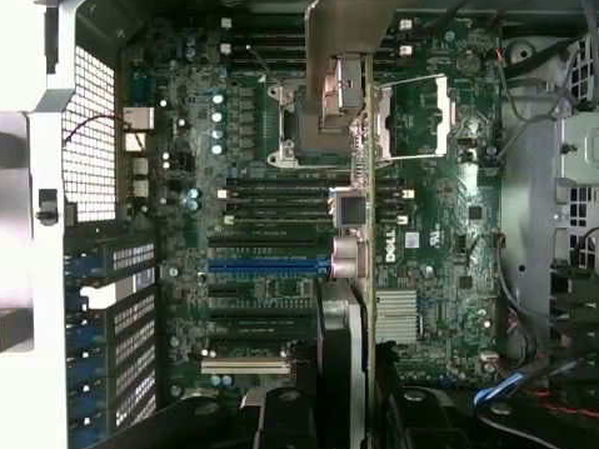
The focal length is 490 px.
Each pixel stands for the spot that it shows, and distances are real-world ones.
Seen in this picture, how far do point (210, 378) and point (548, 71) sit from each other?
1.282 feet

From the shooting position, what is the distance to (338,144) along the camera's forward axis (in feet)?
1.319

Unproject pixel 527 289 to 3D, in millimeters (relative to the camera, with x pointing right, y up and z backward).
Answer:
(197, -56, -419)

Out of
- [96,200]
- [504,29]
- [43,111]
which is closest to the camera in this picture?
[43,111]

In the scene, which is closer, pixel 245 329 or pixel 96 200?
pixel 96 200

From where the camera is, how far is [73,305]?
0.281m

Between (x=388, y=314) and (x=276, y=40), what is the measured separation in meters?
0.242

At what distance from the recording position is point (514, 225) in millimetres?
417

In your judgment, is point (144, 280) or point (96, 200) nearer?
point (96, 200)

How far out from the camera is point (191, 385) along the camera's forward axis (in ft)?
1.362

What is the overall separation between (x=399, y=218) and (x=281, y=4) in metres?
0.195

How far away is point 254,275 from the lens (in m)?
0.409

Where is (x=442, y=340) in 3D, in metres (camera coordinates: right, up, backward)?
(0.119, -0.097, -0.410)

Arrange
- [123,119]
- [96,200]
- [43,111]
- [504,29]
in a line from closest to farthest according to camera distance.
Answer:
[43,111]
[96,200]
[123,119]
[504,29]

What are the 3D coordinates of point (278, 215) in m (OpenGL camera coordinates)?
(-0.017, 0.007, -0.406)

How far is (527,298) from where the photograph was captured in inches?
16.46

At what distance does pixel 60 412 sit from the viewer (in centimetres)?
26.5

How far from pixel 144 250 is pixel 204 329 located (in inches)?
3.38

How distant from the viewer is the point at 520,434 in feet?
0.302

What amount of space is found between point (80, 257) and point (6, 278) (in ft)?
0.606

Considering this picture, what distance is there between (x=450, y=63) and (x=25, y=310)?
1.366 ft

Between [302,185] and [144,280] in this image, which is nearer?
[144,280]

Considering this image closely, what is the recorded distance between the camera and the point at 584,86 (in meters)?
0.386
